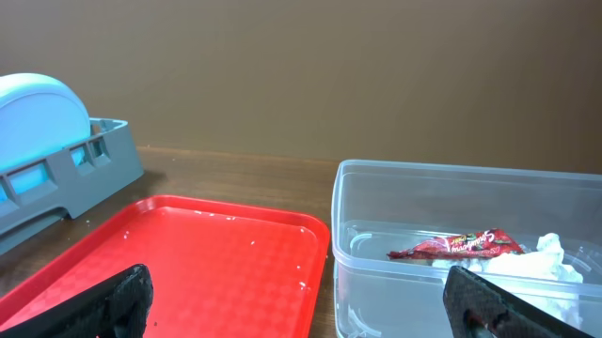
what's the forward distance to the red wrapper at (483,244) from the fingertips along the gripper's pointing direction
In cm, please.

About 20.7 cm, forward only.

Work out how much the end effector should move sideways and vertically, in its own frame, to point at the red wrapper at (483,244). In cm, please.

Move 21.0 cm right and 15.1 cm down.

